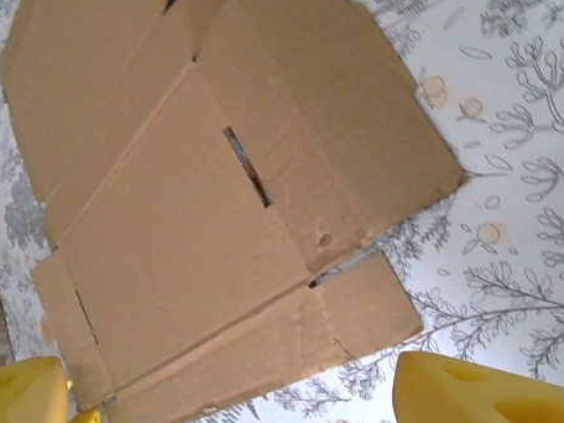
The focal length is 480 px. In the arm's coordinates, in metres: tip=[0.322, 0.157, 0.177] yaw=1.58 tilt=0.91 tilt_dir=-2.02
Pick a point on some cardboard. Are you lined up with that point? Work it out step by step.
Cardboard: at (250, 137)
Spot straight below the gripper: (519, 254)
Error right in the picture ≈ -0.141 m
Error up in the picture ≈ 0.053 m
Picture right, in the arm's axes = (cos(yaw), sin(yaw)) = (cos(1.58), sin(1.58)) = (-0.009, 1.000)
Picture up, in the arm's axes = (-sin(yaw), cos(yaw)) = (-1.000, -0.009)
Move = error right × picture right + error up × picture up = -0.141 × (-0.009, 1.000) + 0.053 × (-1.000, -0.009) = (-0.052, -0.141) m
Goal = tip + move = (0.322, 0.157) + (-0.052, -0.141) = (0.270, 0.016) m
Length of the move = √((-0.052)² + (-0.141)²) = 0.150 m
Lined up (within 0.02 m)? 0.150 ≥ 0.02, so no
